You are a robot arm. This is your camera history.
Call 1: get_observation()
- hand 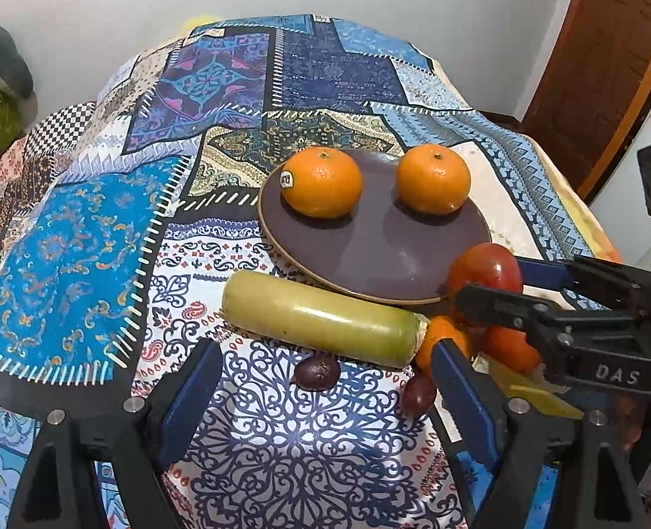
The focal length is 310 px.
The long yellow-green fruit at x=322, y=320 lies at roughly 15.7 centimetres from the camera.
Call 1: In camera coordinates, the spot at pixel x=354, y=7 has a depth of 102.6 centimetres.
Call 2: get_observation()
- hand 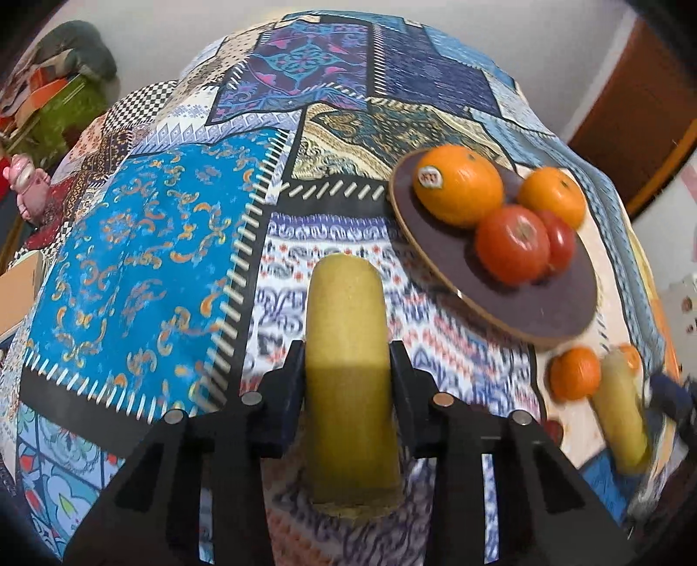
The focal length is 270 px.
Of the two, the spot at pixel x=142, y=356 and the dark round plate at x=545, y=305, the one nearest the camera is the spot at pixel x=142, y=356.
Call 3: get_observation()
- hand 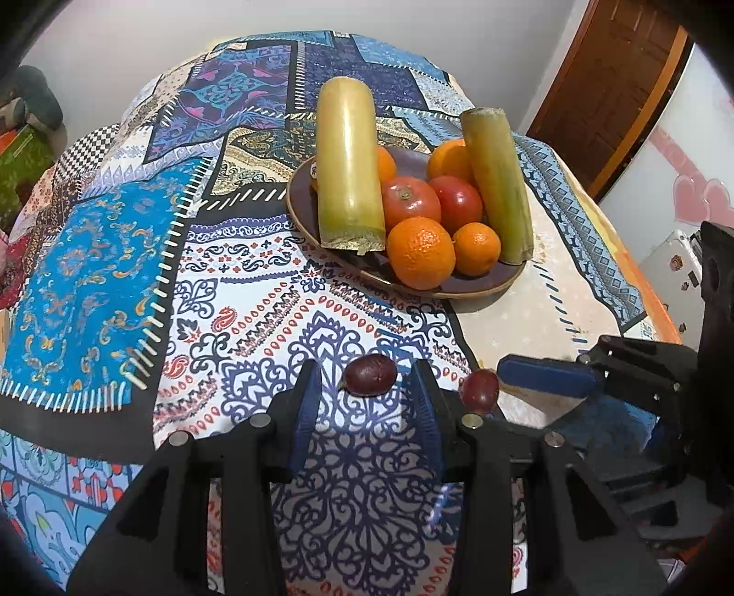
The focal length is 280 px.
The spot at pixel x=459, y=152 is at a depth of 19.4 centimetres.
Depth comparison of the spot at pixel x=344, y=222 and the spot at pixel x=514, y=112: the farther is the spot at pixel x=514, y=112.
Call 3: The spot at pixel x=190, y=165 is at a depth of 21.8 centimetres.
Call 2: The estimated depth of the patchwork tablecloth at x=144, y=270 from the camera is 12.5 centimetres.
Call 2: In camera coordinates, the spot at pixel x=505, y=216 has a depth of 12.9 centimetres.
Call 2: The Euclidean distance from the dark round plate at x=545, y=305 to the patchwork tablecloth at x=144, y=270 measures 25.9 centimetres.
